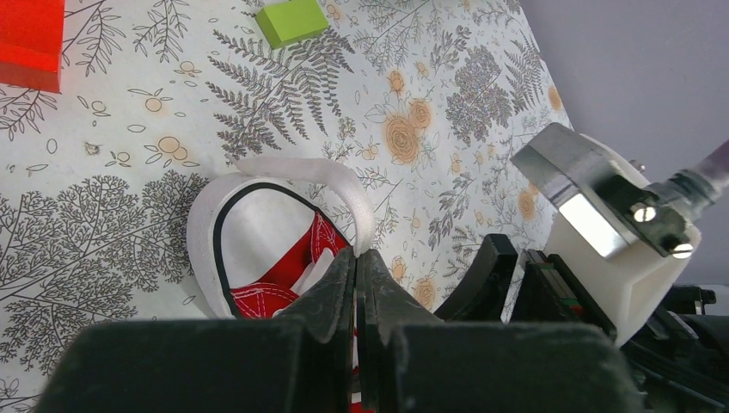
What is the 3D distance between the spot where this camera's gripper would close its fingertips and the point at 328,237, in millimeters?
81

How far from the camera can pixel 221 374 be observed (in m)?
0.030

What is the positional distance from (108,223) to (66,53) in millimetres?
90

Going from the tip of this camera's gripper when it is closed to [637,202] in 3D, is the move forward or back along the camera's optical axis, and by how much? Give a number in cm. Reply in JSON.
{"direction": "back", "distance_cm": 3.5}

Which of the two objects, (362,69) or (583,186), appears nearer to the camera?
(583,186)

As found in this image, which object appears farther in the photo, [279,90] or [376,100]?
[376,100]

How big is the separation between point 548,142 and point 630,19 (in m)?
0.524

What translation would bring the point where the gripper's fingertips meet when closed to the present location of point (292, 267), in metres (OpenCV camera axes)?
(-0.039, 0.013, 0.057)

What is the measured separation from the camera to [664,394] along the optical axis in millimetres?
146

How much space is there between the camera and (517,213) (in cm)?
45.0

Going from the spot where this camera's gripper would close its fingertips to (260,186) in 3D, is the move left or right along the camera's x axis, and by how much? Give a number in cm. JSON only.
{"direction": "left", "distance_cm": 5.4}

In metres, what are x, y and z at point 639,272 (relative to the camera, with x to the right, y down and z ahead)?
(0.094, 0.021, 0.127)

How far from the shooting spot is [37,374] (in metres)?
0.165

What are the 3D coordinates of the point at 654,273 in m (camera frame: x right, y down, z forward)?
(0.099, 0.021, 0.125)

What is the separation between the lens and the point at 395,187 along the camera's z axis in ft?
1.065

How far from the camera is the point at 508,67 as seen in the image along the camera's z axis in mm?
492

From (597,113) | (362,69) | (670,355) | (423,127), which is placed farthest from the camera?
(597,113)

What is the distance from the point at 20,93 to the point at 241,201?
0.115 metres

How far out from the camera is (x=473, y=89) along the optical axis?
0.429 meters

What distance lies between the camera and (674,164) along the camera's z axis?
575mm

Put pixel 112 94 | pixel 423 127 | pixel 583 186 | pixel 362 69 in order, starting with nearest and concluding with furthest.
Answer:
1. pixel 583 186
2. pixel 112 94
3. pixel 362 69
4. pixel 423 127

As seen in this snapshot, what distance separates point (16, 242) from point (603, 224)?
241 millimetres

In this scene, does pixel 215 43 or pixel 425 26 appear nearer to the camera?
pixel 215 43

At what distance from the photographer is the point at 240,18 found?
0.833 ft

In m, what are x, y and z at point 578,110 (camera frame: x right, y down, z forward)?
(0.352, -0.165, 0.608)

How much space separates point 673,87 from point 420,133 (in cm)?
42.7

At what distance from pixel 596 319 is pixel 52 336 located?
23.7 centimetres
